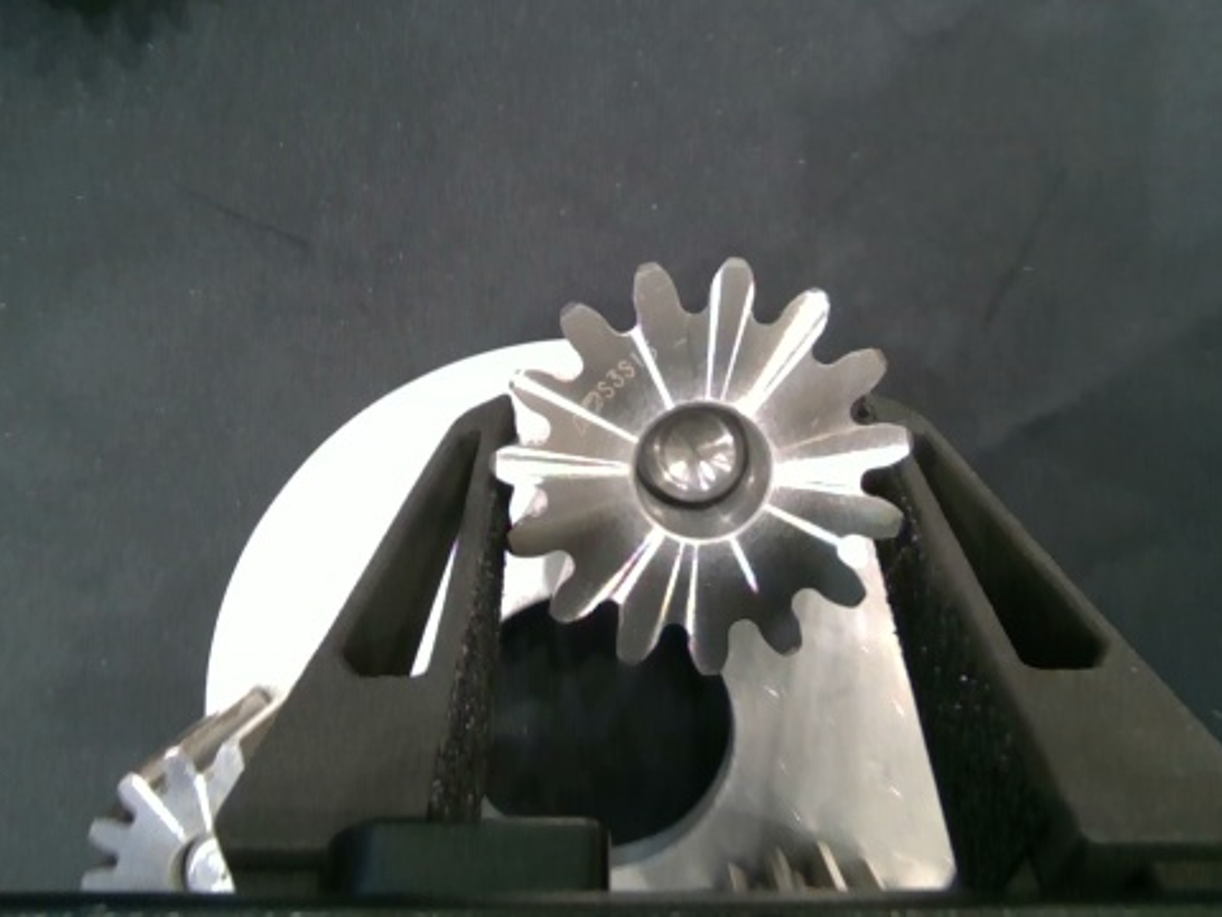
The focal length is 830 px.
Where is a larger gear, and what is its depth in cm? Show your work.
Pixel: (693, 457)
Edge pixels: (648, 267), (745, 618)
Size in the image = sqrt((745 - 648)^2 + (618 - 267)^2) = 364 px
Actual size ≈ 4.4 cm
Distance = focal length * actual size / size in the image = 830 * 4.4 / 364 = 10.0 cm
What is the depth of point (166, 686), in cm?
15.4
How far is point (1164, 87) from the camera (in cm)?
14.4
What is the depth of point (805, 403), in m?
0.099
